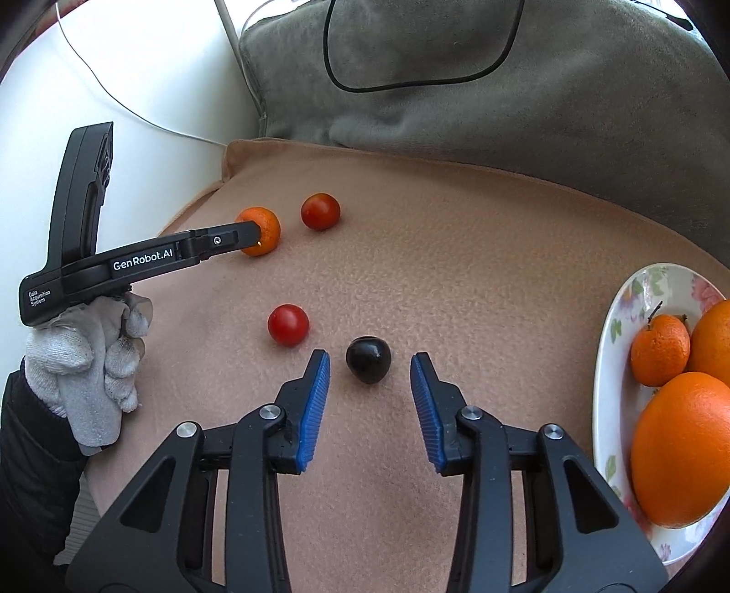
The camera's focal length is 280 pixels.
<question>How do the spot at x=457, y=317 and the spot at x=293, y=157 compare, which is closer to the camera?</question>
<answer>The spot at x=457, y=317.</answer>
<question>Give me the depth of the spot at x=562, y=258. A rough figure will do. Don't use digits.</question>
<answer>Fifteen centimetres.</answer>
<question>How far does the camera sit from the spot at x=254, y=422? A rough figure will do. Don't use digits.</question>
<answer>Seven centimetres.</answer>
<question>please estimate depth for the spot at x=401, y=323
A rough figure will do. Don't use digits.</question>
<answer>Sixteen centimetres.</answer>
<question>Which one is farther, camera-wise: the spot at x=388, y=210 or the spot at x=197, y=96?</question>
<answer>The spot at x=197, y=96.</answer>
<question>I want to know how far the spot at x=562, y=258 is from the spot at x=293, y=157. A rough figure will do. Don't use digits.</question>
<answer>Thirty-one centimetres.</answer>
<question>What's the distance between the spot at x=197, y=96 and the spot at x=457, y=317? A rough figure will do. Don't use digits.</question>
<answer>Thirty-nine centimetres.</answer>
